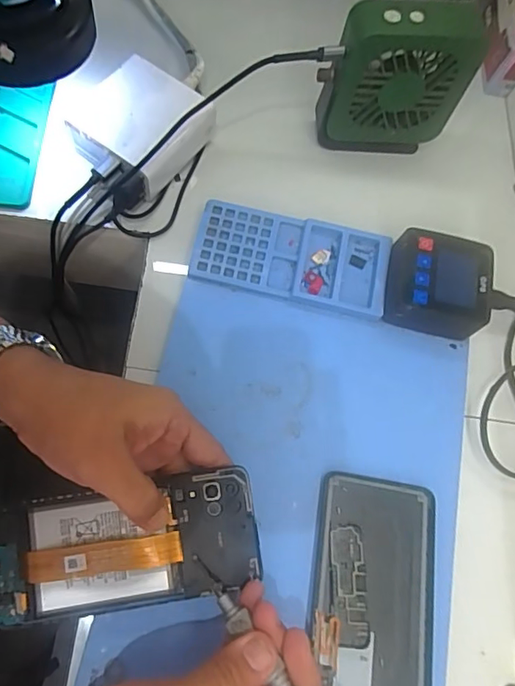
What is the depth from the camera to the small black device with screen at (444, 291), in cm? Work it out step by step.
Edge pixels: (437, 232), (438, 336)
Actual size parallel to the image plane ≈ 7.9 cm
Size in pixels = √((438 − 437)² + (336 − 232)²) = 104 px
Focal length ≈ 510 px
Depth = focal length × actual size ÷ size in pixels = 510 × 7.9 ÷ 104 = 38.7 cm
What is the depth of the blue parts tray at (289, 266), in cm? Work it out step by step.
Edge pixels: (195, 236), (386, 279)
Actual size parallel to the image plane ≈ 15.2 cm
Size in pixels = √((386 − 195)² + (279 − 236)²) = 196 px
Depth = focal length × actual size ÷ size in pixels = 510 × 15.2 ÷ 196 = 39.6 cm
